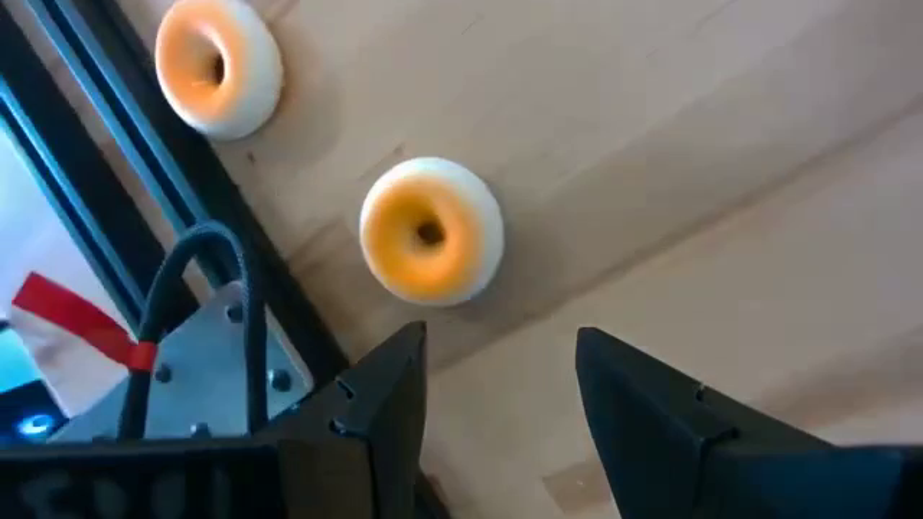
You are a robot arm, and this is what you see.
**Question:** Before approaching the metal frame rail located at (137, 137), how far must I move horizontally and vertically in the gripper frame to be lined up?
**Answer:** left by 14.3 centimeters and up by 4.0 centimeters

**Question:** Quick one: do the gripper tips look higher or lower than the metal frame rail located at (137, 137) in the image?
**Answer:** lower

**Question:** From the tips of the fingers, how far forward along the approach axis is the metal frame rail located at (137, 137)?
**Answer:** about 9.7 centimeters

